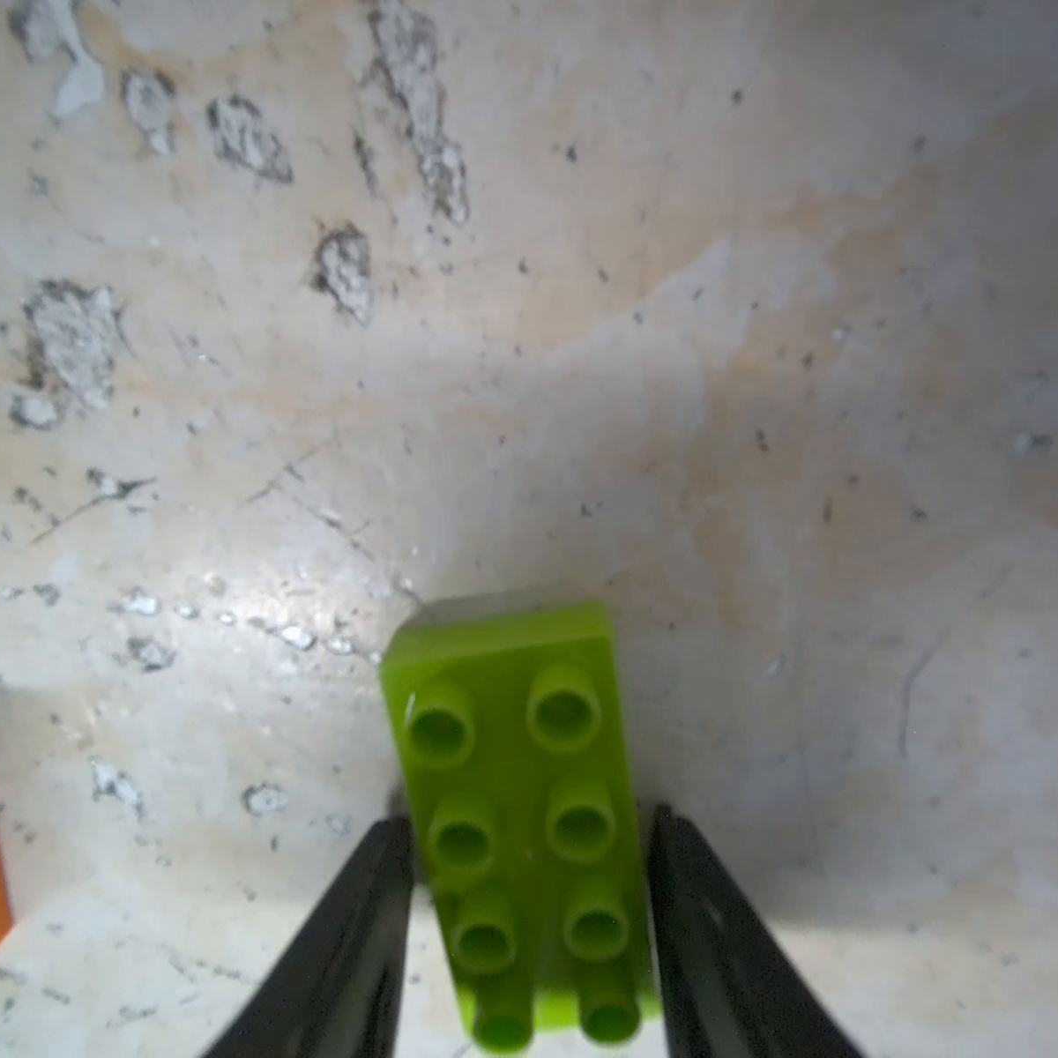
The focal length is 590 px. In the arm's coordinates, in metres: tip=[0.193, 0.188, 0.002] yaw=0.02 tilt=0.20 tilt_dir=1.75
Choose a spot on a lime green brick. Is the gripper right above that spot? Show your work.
Lime green brick: at (511, 733)
Where the gripper would land: (513, 854)
Error right in the picture ~ 0.001 m
Error up in the picture ~ 0.029 m
Picture right, in the arm's axes = (cos(yaw), sin(yaw)) = (cos(0.02), sin(0.02)) = (1.000, 0.020)
Picture up, in the arm's axes = (-sin(yaw), cos(yaw)) = (-0.020, 1.000)
Move = error right * picture right + error up * picture up = 0.001 * (1.000, 0.020) + 0.029 * (-0.020, 1.000) = (0.000, 0.029) m
New position = tip + move = (0.193, 0.188) + (0.000, 0.029) = (0.193, 0.217) m
Distance to move = sqrt(0.000**2 + 0.029**2) = 0.029 m
Lined up (within 0.02 m)? 0.029 >= 0.02, so no
